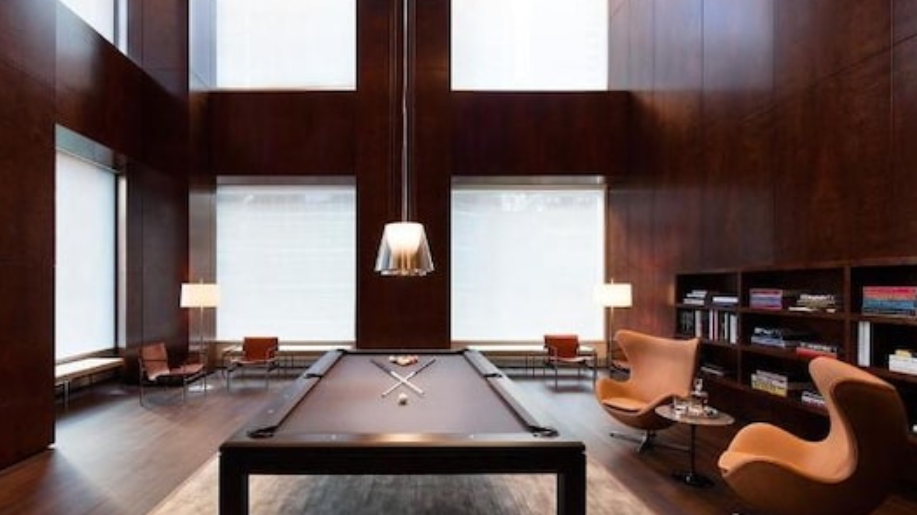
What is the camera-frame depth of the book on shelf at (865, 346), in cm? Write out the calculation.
Edges: (864, 320), (863, 367)
Real size parallel to the image plane ≈ 31.1 cm
Apparent size = √((864 − 863)² + (367 − 320)²) = 47 px
Focal length ≈ 580 px
Distance = focal length × real size ÷ apparent size = 580 × 31.1 ÷ 47 = 383.8 cm
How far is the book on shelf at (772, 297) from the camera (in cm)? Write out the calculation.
Edges: (748, 296), (795, 299)
Real size parallel to the image plane ≈ 39.2 cm
Apparent size = √((795 − 748)² + (299 − 296)²) = 47 px
Distance = focal length × real size ÷ apparent size = 580 × 39.2 ÷ 47 = 483.7 cm
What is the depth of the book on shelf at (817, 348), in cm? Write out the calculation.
Edges: (795, 348), (839, 351)
Real size parallel to the image plane ≈ 33.3 cm
Apparent size = √((839 − 795)² + (351 − 348)²) = 44 px
Distance = focal length × real size ÷ apparent size = 580 × 33.3 ÷ 44 = 439.0 cm
